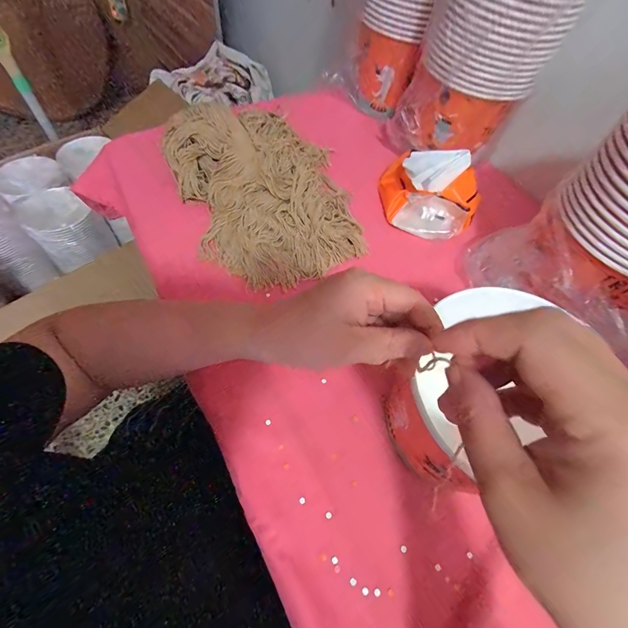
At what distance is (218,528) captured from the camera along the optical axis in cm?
32.0

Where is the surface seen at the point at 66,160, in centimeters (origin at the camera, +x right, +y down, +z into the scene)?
(-65.6, -40.7, 85.9)

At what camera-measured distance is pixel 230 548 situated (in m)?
0.315

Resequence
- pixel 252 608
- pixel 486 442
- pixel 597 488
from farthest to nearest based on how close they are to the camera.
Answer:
pixel 252 608 → pixel 486 442 → pixel 597 488

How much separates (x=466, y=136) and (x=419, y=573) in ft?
1.802

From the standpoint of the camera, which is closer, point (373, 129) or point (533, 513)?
point (533, 513)

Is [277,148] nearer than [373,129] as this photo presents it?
Yes

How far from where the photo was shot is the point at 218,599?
11.54 inches

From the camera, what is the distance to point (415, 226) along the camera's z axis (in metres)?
0.472

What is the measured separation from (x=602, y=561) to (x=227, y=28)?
142.5cm

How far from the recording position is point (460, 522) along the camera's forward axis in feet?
1.009

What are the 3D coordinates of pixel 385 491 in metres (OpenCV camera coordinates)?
(0.069, 0.172, 0.313)

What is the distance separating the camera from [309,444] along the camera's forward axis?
0.328 m

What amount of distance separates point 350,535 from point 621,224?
375 millimetres

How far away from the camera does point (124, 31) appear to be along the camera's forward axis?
138.5 centimetres

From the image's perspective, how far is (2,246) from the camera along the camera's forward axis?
0.837 meters

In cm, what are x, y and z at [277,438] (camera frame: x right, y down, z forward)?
(-3.7, 12.6, 32.8)

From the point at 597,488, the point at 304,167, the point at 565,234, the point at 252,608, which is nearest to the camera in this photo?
the point at 597,488

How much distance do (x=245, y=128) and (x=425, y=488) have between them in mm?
479

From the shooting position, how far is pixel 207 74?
877mm

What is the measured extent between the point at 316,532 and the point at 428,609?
0.109 metres

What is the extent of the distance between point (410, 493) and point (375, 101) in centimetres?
62.0
